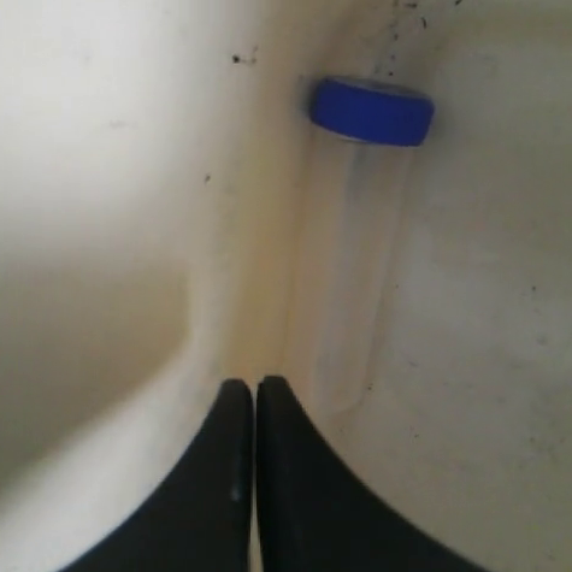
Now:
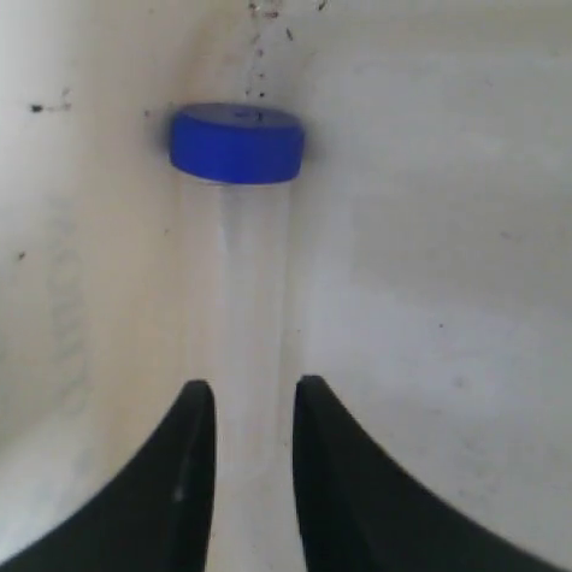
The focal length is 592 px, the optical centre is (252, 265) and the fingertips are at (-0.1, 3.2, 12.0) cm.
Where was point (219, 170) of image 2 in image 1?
[359, 128]
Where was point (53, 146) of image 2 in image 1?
[239, 93]
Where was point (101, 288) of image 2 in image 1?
[247, 221]
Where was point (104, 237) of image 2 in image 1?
[257, 178]
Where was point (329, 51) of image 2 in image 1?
[459, 40]
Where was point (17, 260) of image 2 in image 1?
[204, 181]
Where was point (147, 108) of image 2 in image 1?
[301, 73]
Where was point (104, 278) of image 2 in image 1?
[250, 213]
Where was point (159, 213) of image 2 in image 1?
[294, 165]
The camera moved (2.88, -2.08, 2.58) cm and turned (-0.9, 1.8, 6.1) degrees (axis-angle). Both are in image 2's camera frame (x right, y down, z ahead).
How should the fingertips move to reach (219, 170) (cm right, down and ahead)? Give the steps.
Match in image 1: (359, 128)
Lens distortion: small
Without the rotation = (359, 128) rotated by (0.9, -1.8, -6.1) degrees = (325, 109)
Parallax in x = 325 - 219 = 106 px
Pixels from centre = 325 - 252 = 73 px
Depth = (focal length * move right - pixels from centre * move ahead) / parallax = (592 * 2.88 - 73 * 2.58) / 106 = (1704.96 - 188.34) / 106 = 1516.62 / 106 = 14.3 cm
Right of the camera = (x - centre x) * depth / focal length = (219 - 252) * 14.3 / 592 = -0.8 cm
Down from the camera = (y - centre y) * depth / focal length = (170 - 265) * 14.3 / 592 = -2.3 cm
From the fingertips = (right, down, depth) - fingertips = (-0.8, -2.3, 14.3) - (-0.1, 3.2, 12.0) = (-0.7, -5.5, 2.3) cm
If I closed now, would that point be between the fingertips? no
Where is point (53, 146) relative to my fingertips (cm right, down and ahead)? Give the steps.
Match in image 1: (239, 93)
Lens distortion: small
Without the rotation = (239, 93) rotated by (0.9, -1.8, -6.1) degrees = (201, 86)
Parallax in x = 201 - 53 = 148 px
Pixels from centre = 201 - 252 = -51 px
Depth = (focal length * move right - pixels from centre * move ahead) / parallax = (592 * 2.88 - (-51) * 2.58) / 148 = (1704.96 - (-131.58)) / 148 = 1836.54 / 148 = 12.4 cm
Right of the camera = (x - centre x) * depth / focal length = (53 - 252) * 12.4 / 592 = -4.2 cm
Down from the camera = (y - centre y) * depth / focal length = (146 - 265) * 12.4 / 592 = -2.5 cm
From the fingertips = (right, down, depth) - fingertips = (-4.2, -2.5, 12.4) - (-0.1, 3.2, 12.0) = (-4.1, -5.7, 0.4) cm
If I closed now, would that point be between the fingertips? no
